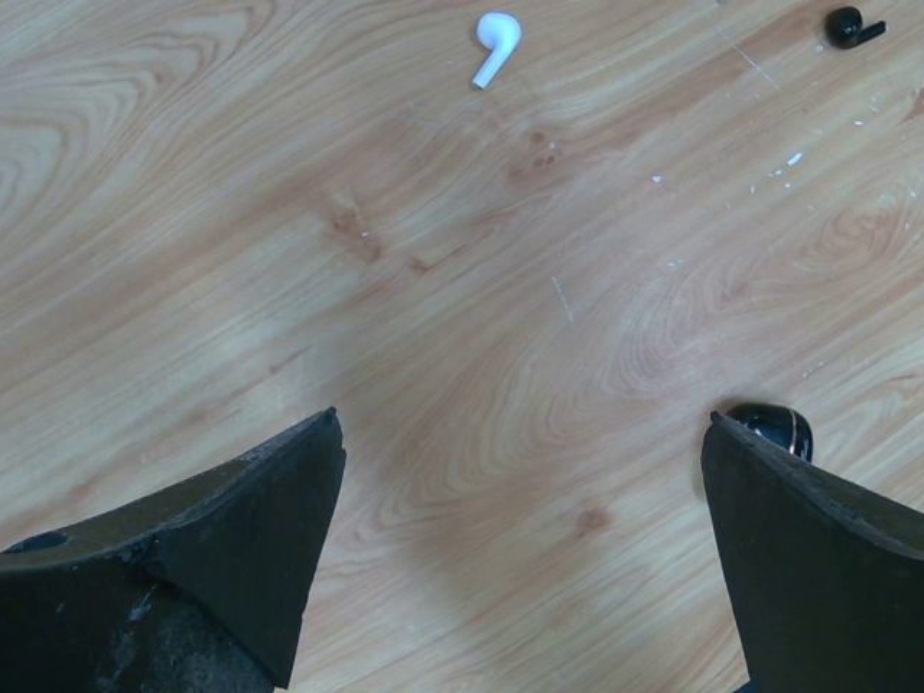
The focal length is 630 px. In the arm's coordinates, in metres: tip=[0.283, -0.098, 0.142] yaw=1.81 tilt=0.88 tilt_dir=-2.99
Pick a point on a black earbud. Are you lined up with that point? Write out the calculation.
Black earbud: pixel (846, 35)
Where the gripper would land if it went straight down: (489, 386)
Gap right in the image ≈ 0.165 m
Gap up in the image ≈ 0.167 m
Image right, in the arm's axes = (cos(yaw), sin(yaw)) = (cos(1.81), sin(1.81)) = (-0.237, 0.972)
Image up, in the arm's axes = (-sin(yaw), cos(yaw)) = (-0.972, -0.237)
Move = gap right × image right + gap up × image up = 0.165 × (-0.237, 0.972) + 0.167 × (-0.972, -0.237) = (-0.201, 0.121) m
Goal = tip + move = (0.283, -0.098) + (-0.201, 0.121) = (0.082, 0.023) m
Distance to move = √((-0.201)² + 0.121²) = 0.235 m
Lined up (within 0.02 m)? 0.235 ≥ 0.02, so no
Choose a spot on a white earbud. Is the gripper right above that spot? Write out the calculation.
White earbud: pixel (501, 39)
Where the gripper would land if it went straight down: (489, 386)
Gap right in the image ≈ 0.002 m
Gap up in the image ≈ 0.149 m
Image right, in the arm's axes = (cos(yaw), sin(yaw)) = (cos(1.81), sin(1.81)) = (-0.237, 0.972)
Image up, in the arm's axes = (-sin(yaw), cos(yaw)) = (-0.972, -0.237)
Move = gap right × image right + gap up × image up = 0.002 × (-0.237, 0.972) + 0.149 × (-0.972, -0.237) = (-0.145, -0.033) m
Goal = tip + move = (0.283, -0.098) + (-0.145, -0.033) = (0.138, -0.131) m
Distance to move = √((-0.145)² + (-0.033)²) = 0.149 m
Lined up (within 0.02 m)? 0.149 ≥ 0.02, so no
